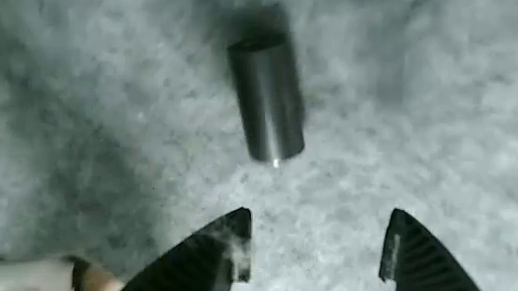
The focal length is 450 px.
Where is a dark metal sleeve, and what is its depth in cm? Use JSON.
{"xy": [265, 97], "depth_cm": 13.4}
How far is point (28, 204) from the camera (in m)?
0.168
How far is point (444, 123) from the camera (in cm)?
14.2
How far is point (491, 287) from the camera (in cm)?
16.4
